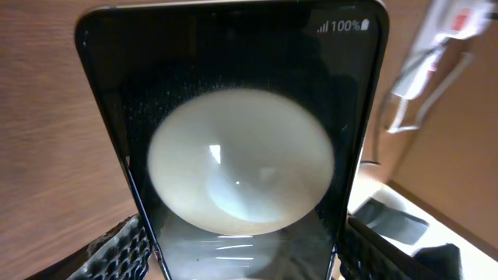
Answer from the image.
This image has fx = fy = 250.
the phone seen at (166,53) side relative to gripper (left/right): Left
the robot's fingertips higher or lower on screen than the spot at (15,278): Higher
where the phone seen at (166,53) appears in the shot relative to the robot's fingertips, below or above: Above
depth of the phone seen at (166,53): 6.0 cm
